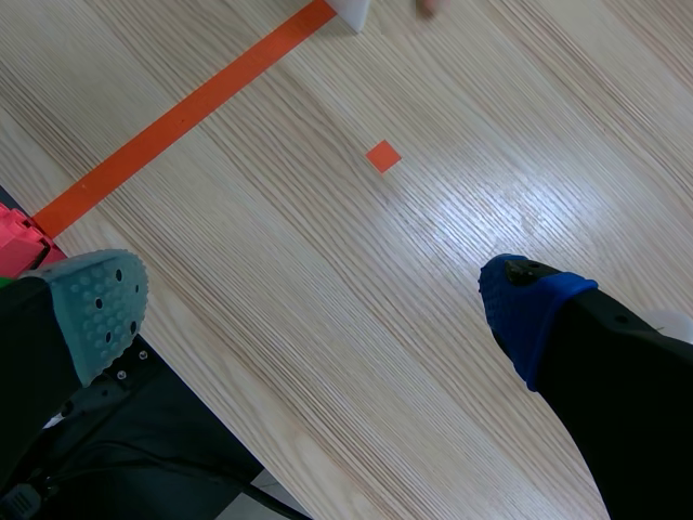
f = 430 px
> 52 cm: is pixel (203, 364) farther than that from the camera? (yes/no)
no
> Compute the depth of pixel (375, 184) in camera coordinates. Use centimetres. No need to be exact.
About 31 cm from the camera.
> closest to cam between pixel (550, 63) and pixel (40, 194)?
Pixel (40, 194), I think.
